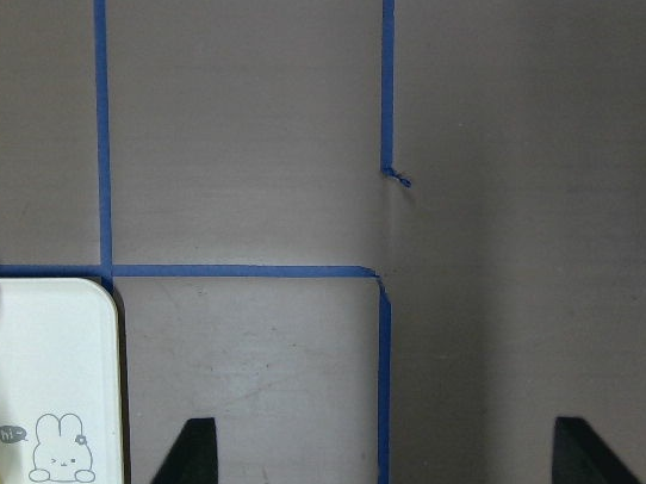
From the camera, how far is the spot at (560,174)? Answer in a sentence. The camera's distance to the spot at (560,174) comes out to 45.6 centimetres.
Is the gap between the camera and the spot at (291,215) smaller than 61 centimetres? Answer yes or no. Yes
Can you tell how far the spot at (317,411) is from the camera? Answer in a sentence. The photo places the spot at (317,411) at a depth of 48.7 centimetres.
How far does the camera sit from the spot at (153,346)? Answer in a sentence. The spot at (153,346) lies at roughly 48.9 centimetres from the camera.
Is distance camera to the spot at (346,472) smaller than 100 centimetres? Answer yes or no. Yes
